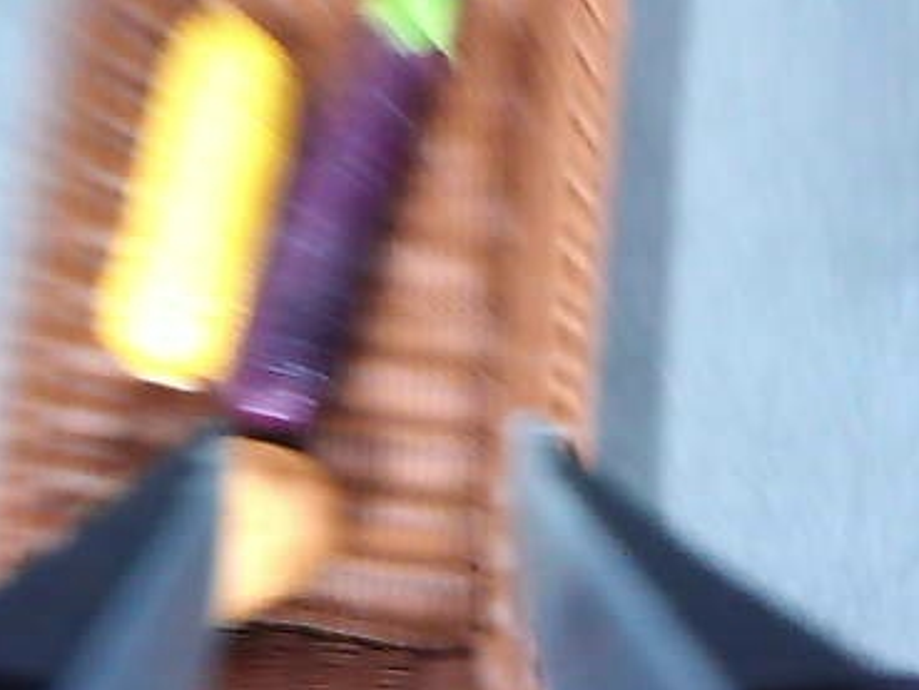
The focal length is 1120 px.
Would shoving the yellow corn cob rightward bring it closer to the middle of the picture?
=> yes
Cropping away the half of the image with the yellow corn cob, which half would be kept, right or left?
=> right
